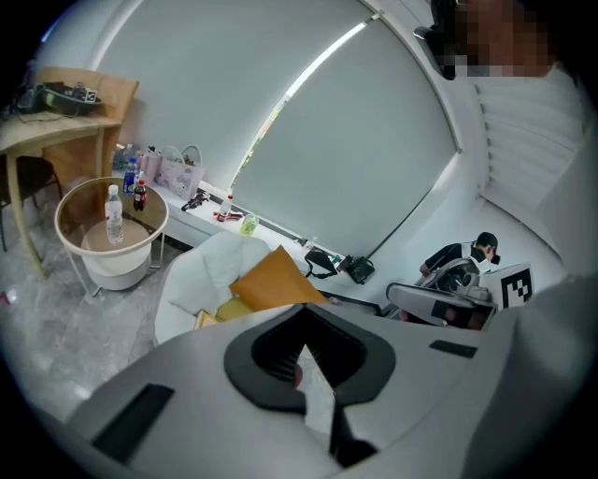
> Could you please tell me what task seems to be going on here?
The gripper appears to be holding or handling a thin, whitish item, though the exact purpose isn't clear.
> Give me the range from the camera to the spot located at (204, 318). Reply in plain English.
45 cm from the camera.
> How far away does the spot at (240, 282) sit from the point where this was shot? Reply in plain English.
Close to 68 cm.
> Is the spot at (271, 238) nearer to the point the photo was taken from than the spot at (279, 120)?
No.
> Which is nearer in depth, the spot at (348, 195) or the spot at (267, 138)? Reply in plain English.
Closer: the spot at (267, 138)
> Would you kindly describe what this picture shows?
This is a fisheye view of a room with a gripper in the foreground, a white sofa with cushions, a round table with bottles, a wooden desk, grey window blinds, and a person in a dark cap on the right.
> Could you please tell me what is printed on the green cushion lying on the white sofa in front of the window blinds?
The large cushion on the white sofa is actually orange-brown rather than green, and no print is visible on it.
